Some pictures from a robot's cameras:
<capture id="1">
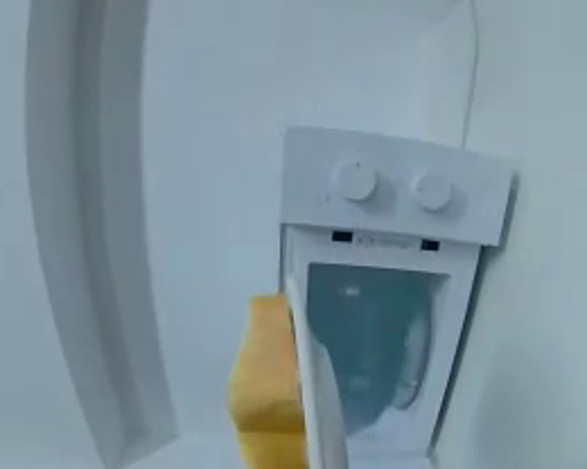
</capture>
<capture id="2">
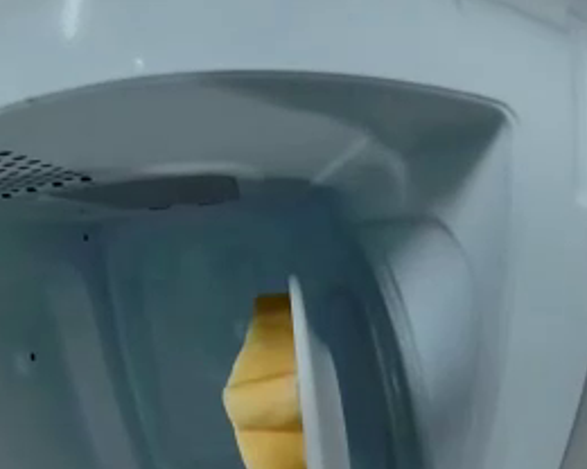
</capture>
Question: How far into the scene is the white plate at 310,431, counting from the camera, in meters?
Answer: Approximately 0.086m

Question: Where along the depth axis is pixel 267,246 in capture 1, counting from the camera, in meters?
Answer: Approximately 0.726m

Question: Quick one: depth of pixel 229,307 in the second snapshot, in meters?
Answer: Approximately 0.281m

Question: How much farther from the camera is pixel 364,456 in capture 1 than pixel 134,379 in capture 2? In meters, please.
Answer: 0.166m

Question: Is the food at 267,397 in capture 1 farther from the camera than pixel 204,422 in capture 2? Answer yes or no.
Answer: No

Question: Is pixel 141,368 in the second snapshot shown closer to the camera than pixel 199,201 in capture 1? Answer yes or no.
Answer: Yes

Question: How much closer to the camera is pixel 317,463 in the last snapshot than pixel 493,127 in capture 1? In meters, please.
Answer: 0.339m

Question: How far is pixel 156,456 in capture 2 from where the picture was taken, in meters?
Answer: Approximately 0.269m

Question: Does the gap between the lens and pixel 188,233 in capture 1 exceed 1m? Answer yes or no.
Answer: No

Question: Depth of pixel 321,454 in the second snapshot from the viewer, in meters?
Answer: Approximately 0.083m

